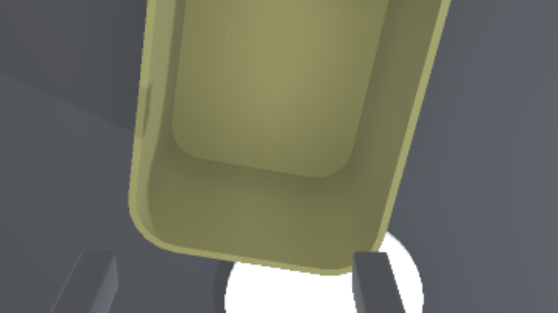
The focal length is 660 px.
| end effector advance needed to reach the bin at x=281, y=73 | 10.6 cm |
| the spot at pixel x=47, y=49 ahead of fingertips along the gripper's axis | 11.0 cm |
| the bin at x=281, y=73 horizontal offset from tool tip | Right by 1.4 cm |
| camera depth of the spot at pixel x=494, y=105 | 27.3 cm |
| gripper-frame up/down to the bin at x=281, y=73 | Up by 2.6 cm |
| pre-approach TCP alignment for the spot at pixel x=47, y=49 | Left by 8.1 cm and up by 3.5 cm |
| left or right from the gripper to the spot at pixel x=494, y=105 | Right |
